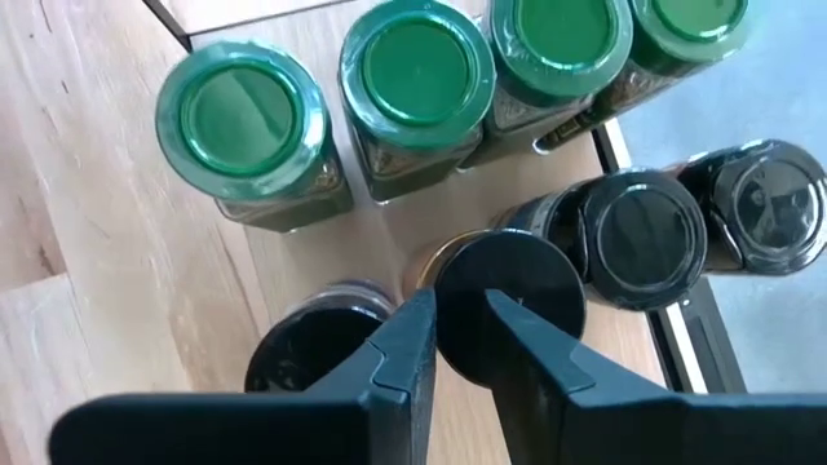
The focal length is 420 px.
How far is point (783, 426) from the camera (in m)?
0.04
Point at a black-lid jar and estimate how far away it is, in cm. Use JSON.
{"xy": [753, 182], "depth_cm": 13.1}
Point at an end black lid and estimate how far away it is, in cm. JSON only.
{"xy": [641, 212], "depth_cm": 12.4}
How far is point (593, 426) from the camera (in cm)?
5.1
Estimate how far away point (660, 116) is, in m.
1.18
